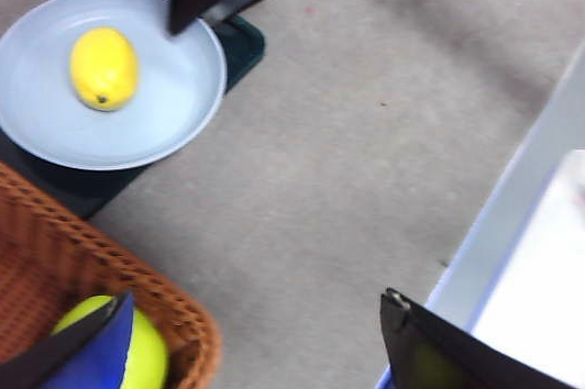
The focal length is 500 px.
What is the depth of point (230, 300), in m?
0.389
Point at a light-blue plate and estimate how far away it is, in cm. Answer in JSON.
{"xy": [36, 107], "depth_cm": 43.8}
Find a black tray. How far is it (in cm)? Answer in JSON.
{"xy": [83, 191], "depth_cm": 41.3}
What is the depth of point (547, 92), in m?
0.504
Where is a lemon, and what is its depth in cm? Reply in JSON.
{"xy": [102, 57], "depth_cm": 40.8}
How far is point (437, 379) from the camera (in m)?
0.100
